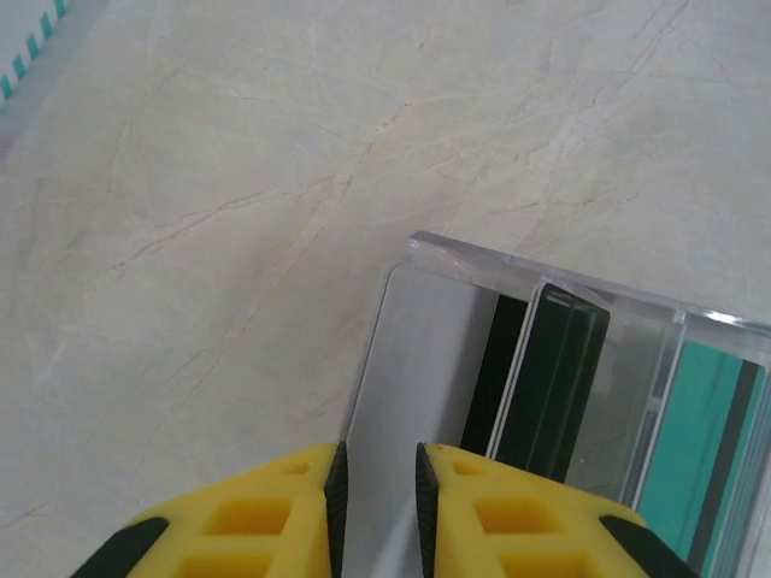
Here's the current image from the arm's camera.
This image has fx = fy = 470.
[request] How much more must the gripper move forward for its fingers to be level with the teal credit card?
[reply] The teal credit card: 2.4 centimeters.
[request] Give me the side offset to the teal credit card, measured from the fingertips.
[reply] Probably 8.1 centimeters right.
